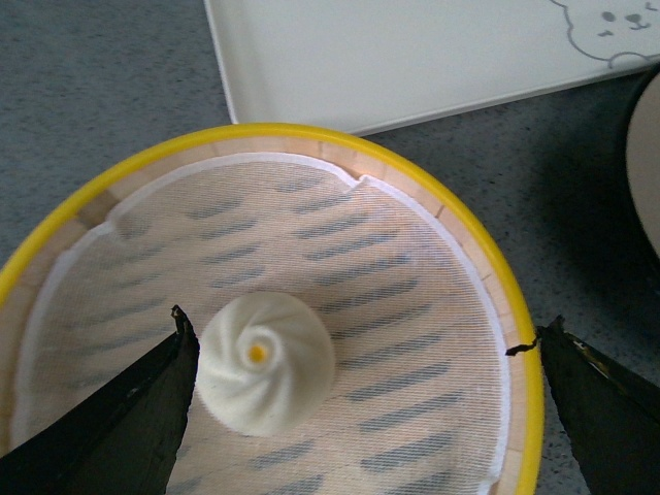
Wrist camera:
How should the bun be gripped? Close the gripper gently around its sides, since it looks soft and could be squashed.
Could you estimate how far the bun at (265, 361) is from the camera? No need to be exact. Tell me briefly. 0.15 meters from the camera.
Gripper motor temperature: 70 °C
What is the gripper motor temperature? 70 °C
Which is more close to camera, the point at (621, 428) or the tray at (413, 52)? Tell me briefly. The point at (621, 428), I think.
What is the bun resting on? The bun is resting on a pale mesh cloth inside the round steamer basket.
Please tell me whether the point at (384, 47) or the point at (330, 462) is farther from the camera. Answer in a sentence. I'd go with the point at (384, 47).
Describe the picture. Two dark gripper fingers reach over a round, yellow-rimmed steamer basket holding a white pleated bun on a mesh cloth, with a white tray bearing a bear drawing and part of a dark-rimmed round object nearby on a grey surface.
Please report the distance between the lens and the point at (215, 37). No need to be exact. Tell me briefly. About 0.29 meters.
